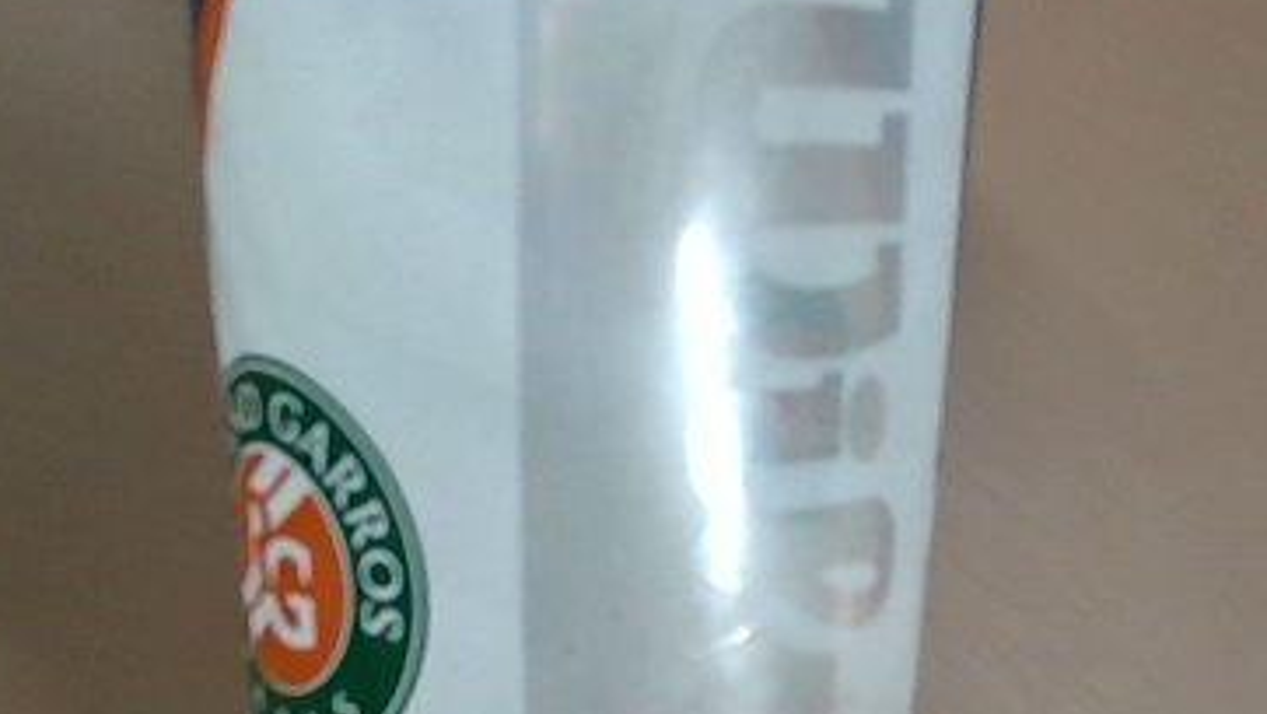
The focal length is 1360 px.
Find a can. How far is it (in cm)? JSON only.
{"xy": [600, 299], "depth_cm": 9.5}
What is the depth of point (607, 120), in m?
0.09
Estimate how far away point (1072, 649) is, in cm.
26.0
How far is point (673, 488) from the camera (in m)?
0.10
